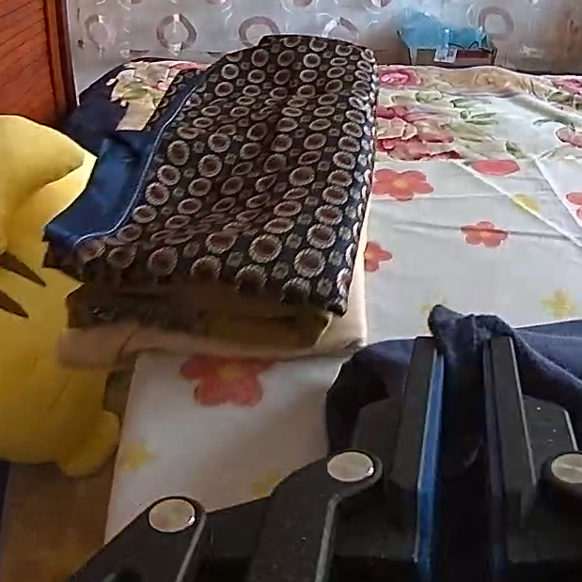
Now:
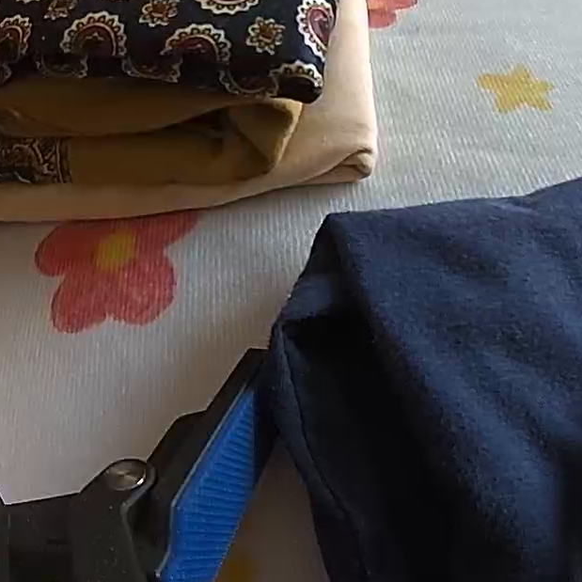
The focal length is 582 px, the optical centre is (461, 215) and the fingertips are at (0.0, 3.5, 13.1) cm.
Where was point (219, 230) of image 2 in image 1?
[286, 369]
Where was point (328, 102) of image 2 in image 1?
[345, 316]
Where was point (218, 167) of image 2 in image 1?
[287, 340]
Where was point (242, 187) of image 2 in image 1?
[298, 351]
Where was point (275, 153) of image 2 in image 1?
[317, 337]
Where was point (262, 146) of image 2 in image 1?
[312, 333]
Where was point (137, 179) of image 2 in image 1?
[245, 339]
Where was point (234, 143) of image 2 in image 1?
[298, 330]
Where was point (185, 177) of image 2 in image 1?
[269, 342]
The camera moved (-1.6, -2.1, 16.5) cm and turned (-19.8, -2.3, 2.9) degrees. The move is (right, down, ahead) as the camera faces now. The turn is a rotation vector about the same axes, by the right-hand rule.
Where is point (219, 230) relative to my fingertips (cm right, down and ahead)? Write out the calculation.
Same point in image 1: (286, 369)
Lens distortion: large, but it mostly cancels out here
With the camera's turn undone = (286, 369) rotated by (19.8, 2.3, -2.9) degrees = (319, 171)
Shift in x = 319 - 219 = 100 px
Pixels from centre = 319 - 461 = -142 px
Depth = (focal length · move right - pixels from centre · move ahead) / shift = (582 · (-1.6) - (-142) · 16.5) / 100 = (-931.2 - (-2343)) / 100 = 1411.8 / 100 = 14.1 cm
Right of the camera ≈ -6.3 cm
Down from the camera ≈ 0.4 cm
Offset = (right, down, depth) - fingertips = (-6.3, 0.4, 14.1) - (0.0, 3.5, 13.1) = (-6.3, -3.1, 1.0) cm
Between the fingers? no
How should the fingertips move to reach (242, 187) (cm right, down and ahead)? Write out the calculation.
Same point in image 1: (298, 351)
Lens distortion: small
With the camera's turn undone = (298, 351) rotated by (19.8, 2.3, -2.9) degrees = (328, 154)
Shift in x = 328 - 242 = 86 px
Pixels from centre = 328 - 461 = -133 px
Depth = (focal length · move right - pixels from centre · move ahead) / shift = (582 · (-1.6) - (-133) · 16.5) / 86 = (-931.2 - (-2194.5)) / 86 = 1263.3 / 86 = 14.7 cm
Right of the camera ≈ -5.8 cm
Down from the camera ≈ -0.7 cm
Offset = (right, down, depth) - fingertips = (-5.8, -0.7, 14.7) - (0.0, 3.5, 13.1) = (-5.8, -4.2, 1.6) cm
Between the fingers? no
